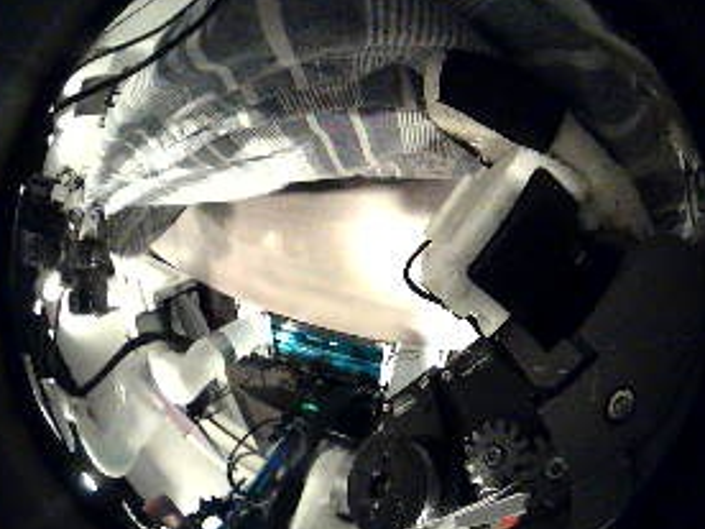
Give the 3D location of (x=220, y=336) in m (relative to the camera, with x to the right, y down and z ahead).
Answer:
(-0.332, 0.178, 0.413)

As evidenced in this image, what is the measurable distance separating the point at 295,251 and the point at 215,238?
0.768 ft

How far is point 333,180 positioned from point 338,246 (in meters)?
0.11

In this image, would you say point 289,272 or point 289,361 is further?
point 289,361

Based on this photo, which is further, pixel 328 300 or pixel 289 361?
pixel 289 361

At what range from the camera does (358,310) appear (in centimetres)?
32.2

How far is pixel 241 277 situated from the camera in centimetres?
39.6

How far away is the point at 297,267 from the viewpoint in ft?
1.12

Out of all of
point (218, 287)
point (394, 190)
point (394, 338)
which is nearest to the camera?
point (394, 190)

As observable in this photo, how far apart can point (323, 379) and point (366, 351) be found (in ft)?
0.58

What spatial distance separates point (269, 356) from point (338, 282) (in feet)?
1.40

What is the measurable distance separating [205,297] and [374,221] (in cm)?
220.4

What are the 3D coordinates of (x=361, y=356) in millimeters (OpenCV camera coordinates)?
(20, 228, 449)

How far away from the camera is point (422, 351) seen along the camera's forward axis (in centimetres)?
38.6

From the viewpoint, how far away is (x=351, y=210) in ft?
0.95

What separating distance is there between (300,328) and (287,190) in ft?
1.14

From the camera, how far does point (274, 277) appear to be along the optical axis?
364 millimetres

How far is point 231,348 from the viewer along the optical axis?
410 millimetres

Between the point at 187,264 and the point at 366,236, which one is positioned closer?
the point at 366,236

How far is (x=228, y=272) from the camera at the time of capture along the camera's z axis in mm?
408

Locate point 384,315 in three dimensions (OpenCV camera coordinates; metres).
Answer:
(0.052, 0.084, 0.309)

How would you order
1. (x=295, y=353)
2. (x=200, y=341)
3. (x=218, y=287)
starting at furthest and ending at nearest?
(x=295, y=353), (x=218, y=287), (x=200, y=341)

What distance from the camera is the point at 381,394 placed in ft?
1.47
